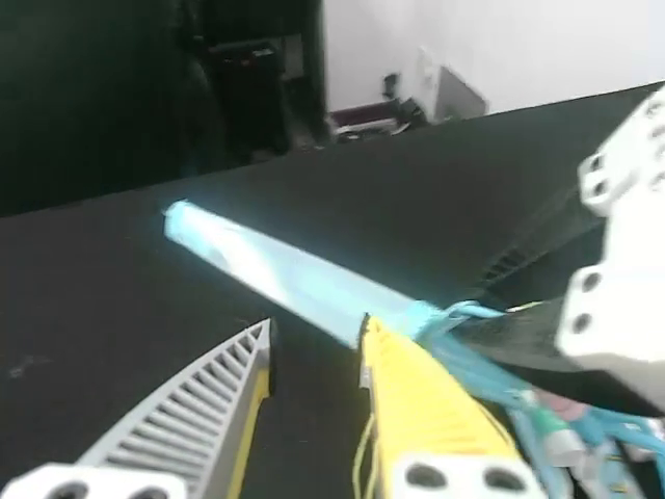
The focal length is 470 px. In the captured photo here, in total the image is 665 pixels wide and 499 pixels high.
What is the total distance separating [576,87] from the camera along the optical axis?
41.12 inches

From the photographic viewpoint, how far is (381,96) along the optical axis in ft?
5.64

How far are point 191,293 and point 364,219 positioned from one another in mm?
169

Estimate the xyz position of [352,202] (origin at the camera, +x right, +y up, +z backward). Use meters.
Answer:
(0.031, 0.041, -0.465)

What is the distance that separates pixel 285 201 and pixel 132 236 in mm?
152

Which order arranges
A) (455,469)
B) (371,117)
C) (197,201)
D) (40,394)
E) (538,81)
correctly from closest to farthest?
(455,469)
(40,394)
(197,201)
(538,81)
(371,117)

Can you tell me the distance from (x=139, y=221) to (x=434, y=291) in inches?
11.64

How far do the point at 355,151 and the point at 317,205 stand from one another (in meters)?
0.10

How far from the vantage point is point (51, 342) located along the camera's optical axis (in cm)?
37.4

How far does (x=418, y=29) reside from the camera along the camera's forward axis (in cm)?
156.6

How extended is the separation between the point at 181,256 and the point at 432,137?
303 millimetres

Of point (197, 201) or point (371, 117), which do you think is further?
point (371, 117)

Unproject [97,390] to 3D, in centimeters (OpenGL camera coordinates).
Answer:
(-16.0, -10.5, -33.9)

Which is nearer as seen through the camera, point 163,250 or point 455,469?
point 455,469

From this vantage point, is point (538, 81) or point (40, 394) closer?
point (40, 394)

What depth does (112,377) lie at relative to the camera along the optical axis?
1.132ft

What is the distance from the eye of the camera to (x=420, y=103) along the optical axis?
1.71 meters

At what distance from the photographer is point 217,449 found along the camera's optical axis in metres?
0.08

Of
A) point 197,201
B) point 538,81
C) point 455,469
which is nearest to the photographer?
point 455,469

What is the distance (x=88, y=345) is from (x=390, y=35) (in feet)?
4.95

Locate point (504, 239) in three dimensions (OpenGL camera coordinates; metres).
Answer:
(0.158, 0.003, -0.408)

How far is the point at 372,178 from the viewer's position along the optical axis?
1.609 ft

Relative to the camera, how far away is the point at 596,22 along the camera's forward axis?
3.091 feet
